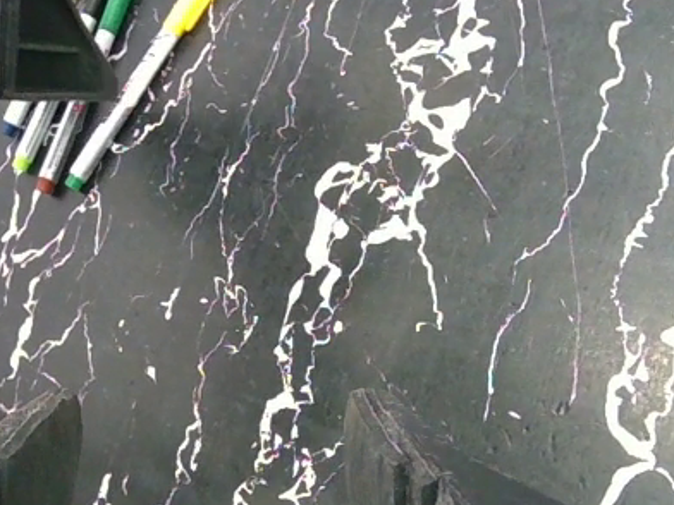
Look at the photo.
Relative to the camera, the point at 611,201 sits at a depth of 28 cm.
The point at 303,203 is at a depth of 34 cm.
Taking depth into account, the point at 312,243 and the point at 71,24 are 16 cm apart.
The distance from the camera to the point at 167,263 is 36 cm.
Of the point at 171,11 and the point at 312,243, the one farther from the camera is the point at 171,11.
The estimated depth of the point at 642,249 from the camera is 27 cm.
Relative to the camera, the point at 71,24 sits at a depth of 35 cm.
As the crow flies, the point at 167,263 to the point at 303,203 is 8 cm.
